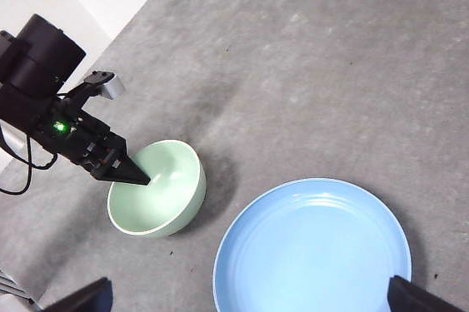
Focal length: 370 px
**In which direction and by how much should the end effector translate sideways to align with the blue plate at 308,257? Roughly is fine. Reply in plain English.**
It comes to 61 millimetres to the right.

**My fingers vs the green bowl at 155,210: how far apart, left to right? Roughly is fine. Reply in plain English.**
Roughly 127 millimetres to the left.

**how far forward must the claw go to be level with the blue plate at 308,257
Roughly is fine. Reply in plain English.**
241 millimetres more.

**Along the approach axis only, how far from the fingertips to the green bowl at 155,210? Roughly is fine. Reply in plain English.**
Roughly 361 millimetres.

